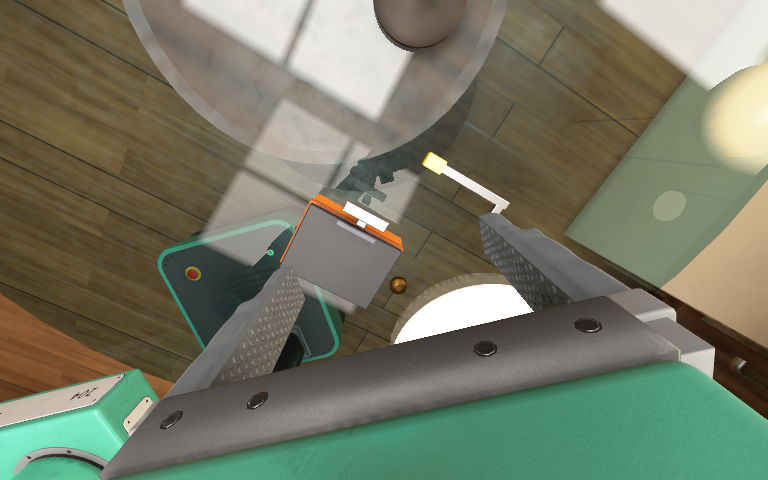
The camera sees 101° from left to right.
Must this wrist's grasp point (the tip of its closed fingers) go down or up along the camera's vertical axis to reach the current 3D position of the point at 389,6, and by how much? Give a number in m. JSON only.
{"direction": "up", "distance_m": 0.254}

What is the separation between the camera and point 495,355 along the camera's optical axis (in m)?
0.062

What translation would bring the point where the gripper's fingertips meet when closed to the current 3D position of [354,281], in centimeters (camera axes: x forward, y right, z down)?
(19.8, -3.8, 3.9)

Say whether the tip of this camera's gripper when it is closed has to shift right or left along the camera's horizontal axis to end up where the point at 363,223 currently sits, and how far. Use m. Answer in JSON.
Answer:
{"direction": "left", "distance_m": 0.025}

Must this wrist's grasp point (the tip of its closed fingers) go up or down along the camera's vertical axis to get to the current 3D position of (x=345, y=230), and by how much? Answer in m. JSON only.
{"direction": "up", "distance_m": 0.022}

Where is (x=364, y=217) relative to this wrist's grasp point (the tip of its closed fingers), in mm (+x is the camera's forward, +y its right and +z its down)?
(151, -23, -35)

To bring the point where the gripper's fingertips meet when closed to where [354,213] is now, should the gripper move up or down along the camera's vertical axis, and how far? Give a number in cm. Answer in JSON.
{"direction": "up", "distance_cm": 4.0}

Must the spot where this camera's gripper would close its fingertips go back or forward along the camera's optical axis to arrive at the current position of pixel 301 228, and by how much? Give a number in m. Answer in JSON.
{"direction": "forward", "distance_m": 0.176}

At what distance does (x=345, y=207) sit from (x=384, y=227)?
4.7 cm

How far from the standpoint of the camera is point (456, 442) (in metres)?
0.047

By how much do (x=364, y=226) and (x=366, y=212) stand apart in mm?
18

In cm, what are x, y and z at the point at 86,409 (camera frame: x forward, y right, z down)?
(41.2, -38.9, 22.1)

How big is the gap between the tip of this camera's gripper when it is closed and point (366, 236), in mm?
175

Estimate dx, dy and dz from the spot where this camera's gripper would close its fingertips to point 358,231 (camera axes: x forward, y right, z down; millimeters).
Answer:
(172, -31, -21)

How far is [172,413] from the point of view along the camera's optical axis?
7.3cm

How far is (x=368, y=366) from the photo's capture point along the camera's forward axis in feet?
0.228

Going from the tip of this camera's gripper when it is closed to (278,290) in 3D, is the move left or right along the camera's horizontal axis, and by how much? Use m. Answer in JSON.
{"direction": "left", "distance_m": 0.056}

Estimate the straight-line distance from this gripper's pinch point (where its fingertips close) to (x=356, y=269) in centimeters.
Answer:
19.8

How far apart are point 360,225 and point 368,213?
0.059ft

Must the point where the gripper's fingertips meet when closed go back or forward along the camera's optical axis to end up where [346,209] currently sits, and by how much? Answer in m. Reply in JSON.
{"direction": "forward", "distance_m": 0.148}
